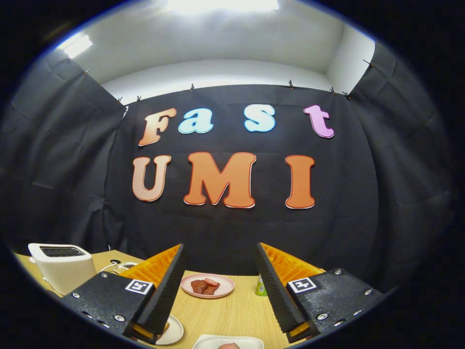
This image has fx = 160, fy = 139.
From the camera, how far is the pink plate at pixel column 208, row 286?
About 16.7 in.
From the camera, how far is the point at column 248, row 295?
About 15.3 in.
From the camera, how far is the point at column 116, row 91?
About 60.9 in.
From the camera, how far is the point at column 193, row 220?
About 30.1 in.
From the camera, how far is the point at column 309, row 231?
About 26.3 in.
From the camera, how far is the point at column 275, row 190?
About 29.8 in.
